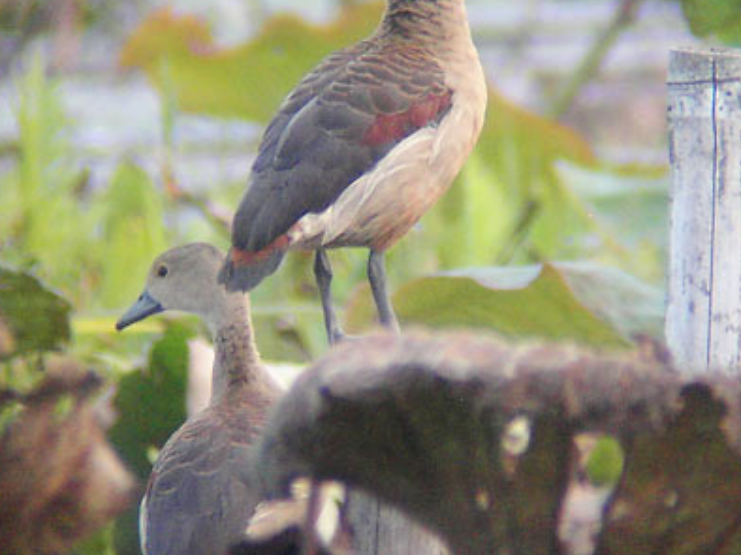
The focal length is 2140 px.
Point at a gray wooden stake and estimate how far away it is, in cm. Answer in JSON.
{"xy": [723, 207], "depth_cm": 120.6}
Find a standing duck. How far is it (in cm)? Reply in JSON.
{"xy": [382, 91], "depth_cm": 128.6}
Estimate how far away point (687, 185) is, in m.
1.216
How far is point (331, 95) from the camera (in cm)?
128.9
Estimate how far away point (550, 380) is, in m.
1.032
